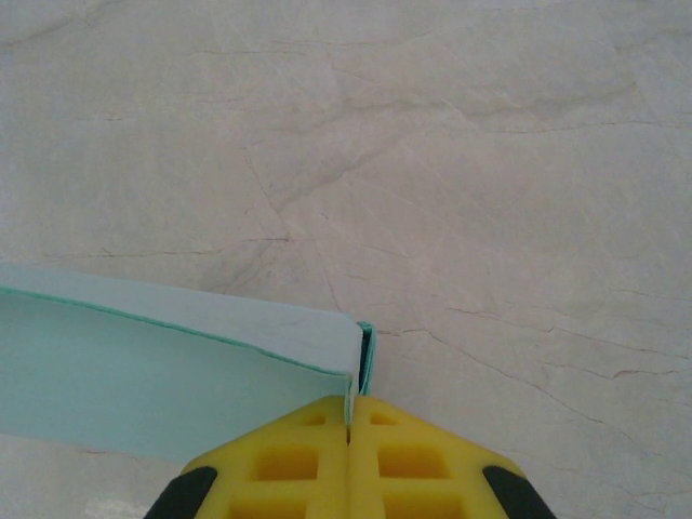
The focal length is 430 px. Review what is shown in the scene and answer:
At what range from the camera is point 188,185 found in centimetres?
23.2

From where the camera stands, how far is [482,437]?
0.644 feet

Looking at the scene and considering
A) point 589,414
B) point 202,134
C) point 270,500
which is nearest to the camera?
point 270,500

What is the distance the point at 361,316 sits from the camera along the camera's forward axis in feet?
0.694

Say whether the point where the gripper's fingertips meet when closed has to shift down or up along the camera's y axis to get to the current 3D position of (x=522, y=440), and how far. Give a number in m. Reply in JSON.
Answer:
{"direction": "down", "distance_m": 0.048}

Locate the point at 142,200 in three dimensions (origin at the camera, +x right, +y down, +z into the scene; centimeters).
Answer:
(-10.9, -3.3, 23.3)

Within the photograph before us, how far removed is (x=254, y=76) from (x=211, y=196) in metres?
0.075

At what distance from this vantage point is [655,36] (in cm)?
22.8

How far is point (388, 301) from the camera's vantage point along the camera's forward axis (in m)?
0.212

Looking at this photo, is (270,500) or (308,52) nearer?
(270,500)

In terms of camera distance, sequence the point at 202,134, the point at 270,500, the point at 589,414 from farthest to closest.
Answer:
the point at 202,134, the point at 589,414, the point at 270,500

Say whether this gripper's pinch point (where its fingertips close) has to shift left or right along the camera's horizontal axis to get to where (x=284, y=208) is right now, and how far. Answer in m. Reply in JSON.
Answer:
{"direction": "left", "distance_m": 0.031}

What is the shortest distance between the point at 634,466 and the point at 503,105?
0.609 ft

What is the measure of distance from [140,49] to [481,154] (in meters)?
0.209

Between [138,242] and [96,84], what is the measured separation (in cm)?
10.3

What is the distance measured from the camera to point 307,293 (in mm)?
216

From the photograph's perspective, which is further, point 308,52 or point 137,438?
point 308,52

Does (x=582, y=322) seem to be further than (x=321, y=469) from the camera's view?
Yes

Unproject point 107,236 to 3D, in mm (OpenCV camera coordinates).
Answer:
(-127, -14, 230)

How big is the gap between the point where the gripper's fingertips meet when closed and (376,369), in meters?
0.116

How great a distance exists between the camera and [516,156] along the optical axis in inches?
8.72

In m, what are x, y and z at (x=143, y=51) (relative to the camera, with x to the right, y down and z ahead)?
(-0.118, -0.125, 0.251)

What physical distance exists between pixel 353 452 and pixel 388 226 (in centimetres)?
16.0

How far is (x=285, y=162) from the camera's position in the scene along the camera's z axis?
230 millimetres

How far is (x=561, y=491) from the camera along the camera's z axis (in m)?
0.189

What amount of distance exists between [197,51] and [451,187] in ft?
0.551

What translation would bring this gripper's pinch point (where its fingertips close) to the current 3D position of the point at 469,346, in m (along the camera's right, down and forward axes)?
(0.061, 0.006, 0.112)
